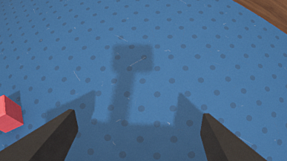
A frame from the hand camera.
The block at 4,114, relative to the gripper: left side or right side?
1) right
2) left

2

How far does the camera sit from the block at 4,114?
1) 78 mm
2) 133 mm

2

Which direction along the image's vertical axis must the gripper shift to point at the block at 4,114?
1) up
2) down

2

